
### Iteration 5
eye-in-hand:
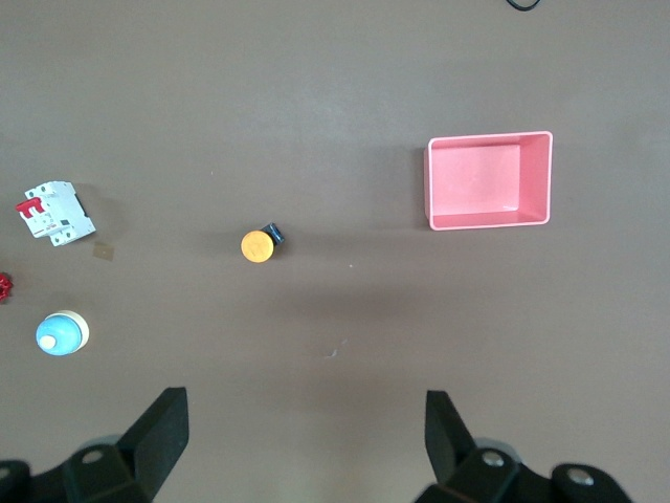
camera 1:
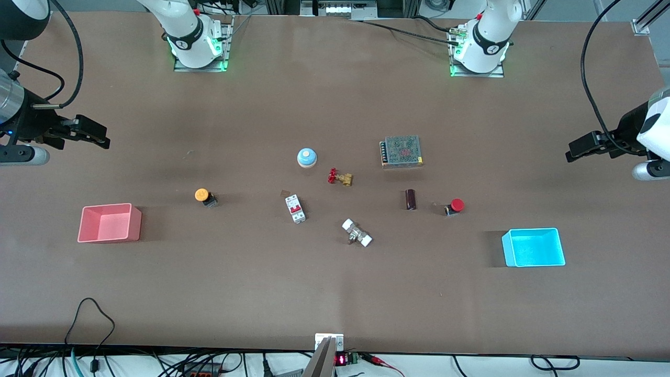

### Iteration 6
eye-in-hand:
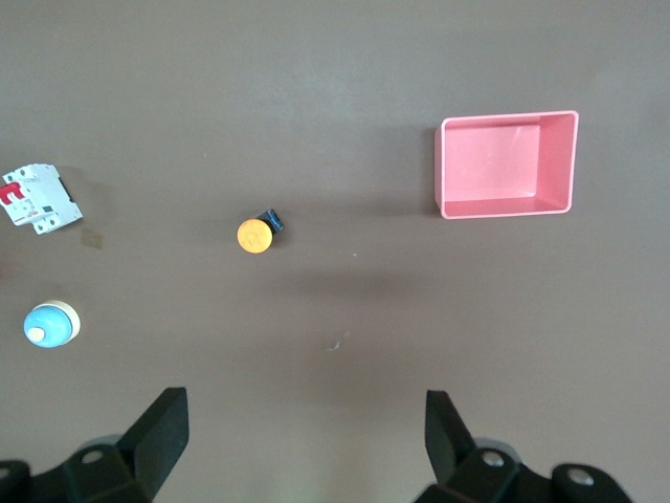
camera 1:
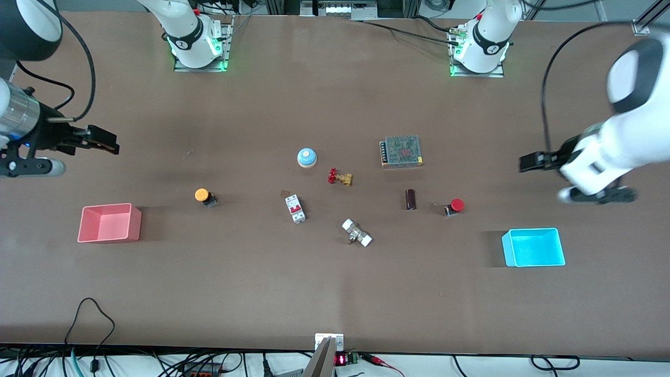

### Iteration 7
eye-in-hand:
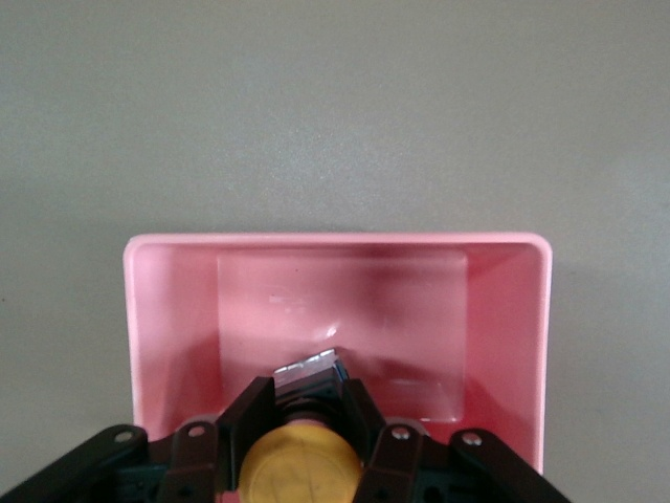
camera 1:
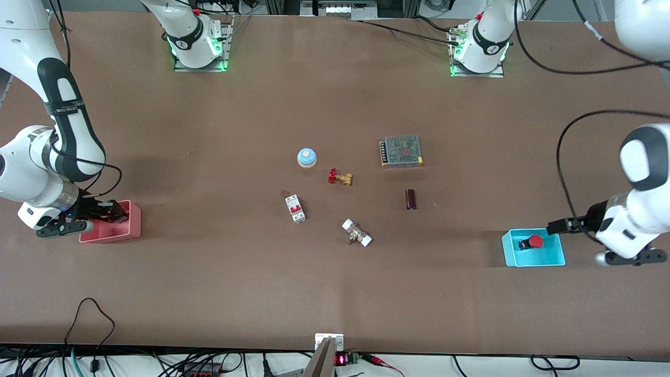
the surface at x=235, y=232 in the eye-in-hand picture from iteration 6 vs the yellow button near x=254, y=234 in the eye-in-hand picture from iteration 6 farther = surface at x=235, y=232 in the eye-in-hand picture from iteration 6
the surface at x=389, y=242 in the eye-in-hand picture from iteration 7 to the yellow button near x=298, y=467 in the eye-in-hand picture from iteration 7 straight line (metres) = 0.08
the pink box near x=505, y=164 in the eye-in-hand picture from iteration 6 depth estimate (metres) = 0.50
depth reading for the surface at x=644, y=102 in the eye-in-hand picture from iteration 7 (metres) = 0.19
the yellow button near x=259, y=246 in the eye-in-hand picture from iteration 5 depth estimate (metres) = 0.49
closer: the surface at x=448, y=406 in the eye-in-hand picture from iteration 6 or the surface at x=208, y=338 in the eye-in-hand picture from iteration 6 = surface at x=448, y=406 in the eye-in-hand picture from iteration 6
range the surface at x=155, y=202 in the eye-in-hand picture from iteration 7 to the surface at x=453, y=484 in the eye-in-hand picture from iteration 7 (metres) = 0.18
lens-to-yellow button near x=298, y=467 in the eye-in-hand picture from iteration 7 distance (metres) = 0.11
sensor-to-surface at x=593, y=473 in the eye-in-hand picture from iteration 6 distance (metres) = 0.10
